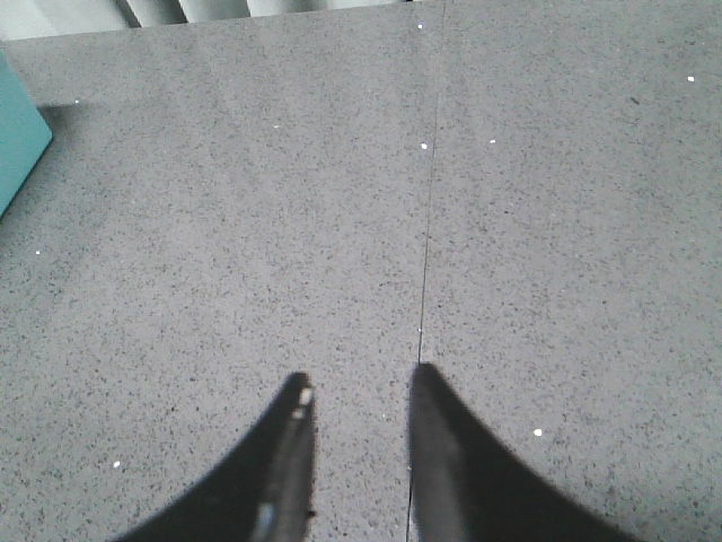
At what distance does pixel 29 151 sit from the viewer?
556 millimetres

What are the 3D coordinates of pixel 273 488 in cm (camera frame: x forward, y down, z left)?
(8.8, 3.6, 1.3)

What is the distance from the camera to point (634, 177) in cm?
42.7

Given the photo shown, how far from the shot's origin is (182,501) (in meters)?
0.071

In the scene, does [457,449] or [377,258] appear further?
[377,258]

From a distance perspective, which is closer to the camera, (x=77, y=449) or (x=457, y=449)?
(x=457, y=449)

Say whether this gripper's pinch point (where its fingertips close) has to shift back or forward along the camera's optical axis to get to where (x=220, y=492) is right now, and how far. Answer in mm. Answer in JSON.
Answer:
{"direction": "back", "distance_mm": 45}

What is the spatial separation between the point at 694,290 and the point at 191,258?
1.210 feet

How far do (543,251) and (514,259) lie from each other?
2.1cm

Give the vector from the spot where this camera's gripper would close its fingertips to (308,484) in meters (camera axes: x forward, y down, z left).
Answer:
(0.029, 0.027, 0.016)

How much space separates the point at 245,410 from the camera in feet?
1.216

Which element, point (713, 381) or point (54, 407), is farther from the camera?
point (54, 407)

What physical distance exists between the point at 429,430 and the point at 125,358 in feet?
1.159

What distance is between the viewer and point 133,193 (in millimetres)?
518

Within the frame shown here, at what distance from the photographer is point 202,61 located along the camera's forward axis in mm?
628

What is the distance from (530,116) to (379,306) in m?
0.224

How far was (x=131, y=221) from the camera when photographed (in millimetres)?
496

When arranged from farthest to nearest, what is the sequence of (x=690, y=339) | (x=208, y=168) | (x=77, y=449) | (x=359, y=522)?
(x=208, y=168) > (x=77, y=449) > (x=690, y=339) > (x=359, y=522)

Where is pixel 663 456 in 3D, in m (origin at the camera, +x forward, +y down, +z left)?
(0.311, 0.110, -0.170)

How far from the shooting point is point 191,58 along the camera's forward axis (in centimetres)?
63.6

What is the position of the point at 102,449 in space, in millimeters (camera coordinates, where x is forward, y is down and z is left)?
(372, 127, 169)

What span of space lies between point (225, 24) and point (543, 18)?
0.361 meters

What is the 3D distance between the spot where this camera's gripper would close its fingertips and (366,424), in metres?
0.246

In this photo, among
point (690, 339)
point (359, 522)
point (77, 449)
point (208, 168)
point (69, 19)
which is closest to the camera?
point (359, 522)

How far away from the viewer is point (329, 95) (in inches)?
21.76

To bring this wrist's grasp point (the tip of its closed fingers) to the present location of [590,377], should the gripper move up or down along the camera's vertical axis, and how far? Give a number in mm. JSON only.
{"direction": "down", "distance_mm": 42}

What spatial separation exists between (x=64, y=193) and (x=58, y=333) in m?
0.162
